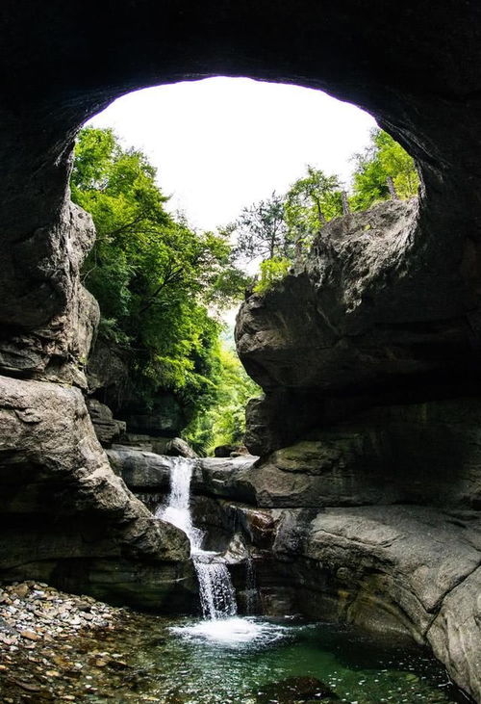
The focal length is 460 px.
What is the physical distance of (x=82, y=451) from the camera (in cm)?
975

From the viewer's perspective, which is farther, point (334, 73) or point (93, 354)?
point (93, 354)

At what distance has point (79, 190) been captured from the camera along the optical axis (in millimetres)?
19031

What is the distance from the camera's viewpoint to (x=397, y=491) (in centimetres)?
1312

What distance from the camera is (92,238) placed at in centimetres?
1206

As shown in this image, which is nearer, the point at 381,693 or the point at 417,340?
the point at 381,693

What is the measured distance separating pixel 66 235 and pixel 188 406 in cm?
1832

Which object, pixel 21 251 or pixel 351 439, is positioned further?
pixel 351 439

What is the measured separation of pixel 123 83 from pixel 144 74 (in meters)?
0.26

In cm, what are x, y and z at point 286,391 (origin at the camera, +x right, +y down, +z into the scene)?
(158, 136, 1595)

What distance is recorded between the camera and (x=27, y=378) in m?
9.74

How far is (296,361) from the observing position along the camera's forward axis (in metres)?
14.0

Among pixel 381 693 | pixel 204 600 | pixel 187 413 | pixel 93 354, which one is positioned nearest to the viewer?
pixel 381 693

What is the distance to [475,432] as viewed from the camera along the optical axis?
1155cm

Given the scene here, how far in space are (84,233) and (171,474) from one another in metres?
9.06

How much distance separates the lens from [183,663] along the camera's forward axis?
7199 millimetres

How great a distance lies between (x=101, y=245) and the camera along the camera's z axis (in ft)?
61.2

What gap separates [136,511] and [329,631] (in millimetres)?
4868

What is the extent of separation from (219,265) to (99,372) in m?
7.92

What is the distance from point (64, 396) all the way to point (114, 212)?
11.6 m

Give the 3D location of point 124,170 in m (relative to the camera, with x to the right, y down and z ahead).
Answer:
(-5.49, -8.57, 21.83)

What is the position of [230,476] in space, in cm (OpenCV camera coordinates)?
(-35, 431, 1599)

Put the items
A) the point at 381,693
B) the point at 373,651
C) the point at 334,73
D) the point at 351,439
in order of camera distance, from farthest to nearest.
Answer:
the point at 351,439 > the point at 373,651 > the point at 381,693 > the point at 334,73
